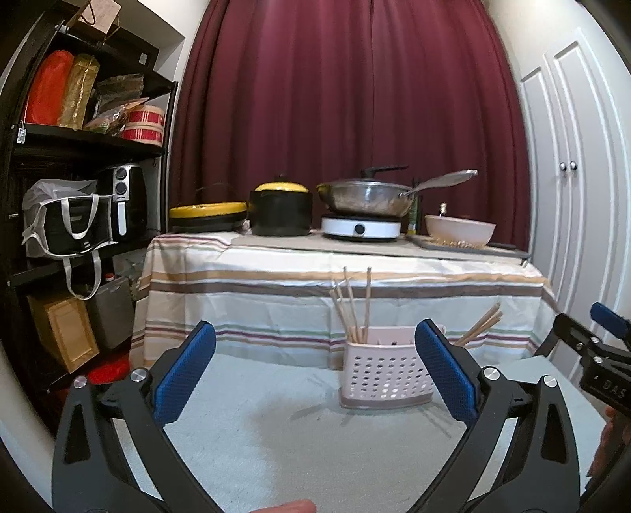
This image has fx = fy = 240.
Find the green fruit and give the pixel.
I can't see the green fruit here.
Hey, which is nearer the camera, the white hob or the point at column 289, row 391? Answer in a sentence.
In the comparison between the white hob and the point at column 289, row 391, the closer to the camera is the point at column 289, row 391.
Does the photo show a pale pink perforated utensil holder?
Yes
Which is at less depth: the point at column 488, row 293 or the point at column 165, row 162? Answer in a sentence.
Between the point at column 165, row 162 and the point at column 488, row 293, the nearer to the camera turns out to be the point at column 488, row 293.
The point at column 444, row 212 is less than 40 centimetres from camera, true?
No
